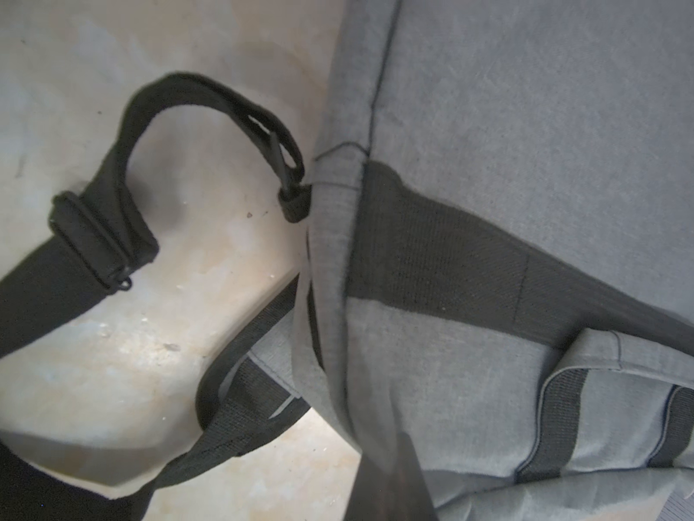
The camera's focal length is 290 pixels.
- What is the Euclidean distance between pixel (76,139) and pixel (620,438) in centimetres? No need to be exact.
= 33
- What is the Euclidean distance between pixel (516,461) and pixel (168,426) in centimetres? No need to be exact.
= 18
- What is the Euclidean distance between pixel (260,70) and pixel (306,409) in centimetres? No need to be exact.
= 18
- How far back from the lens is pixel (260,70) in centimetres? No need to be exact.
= 14
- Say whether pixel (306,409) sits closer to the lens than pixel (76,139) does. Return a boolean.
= false
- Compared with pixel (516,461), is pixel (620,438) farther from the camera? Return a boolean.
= true
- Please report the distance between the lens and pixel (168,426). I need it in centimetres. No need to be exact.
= 17
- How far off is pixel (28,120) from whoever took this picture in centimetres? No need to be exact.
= 12
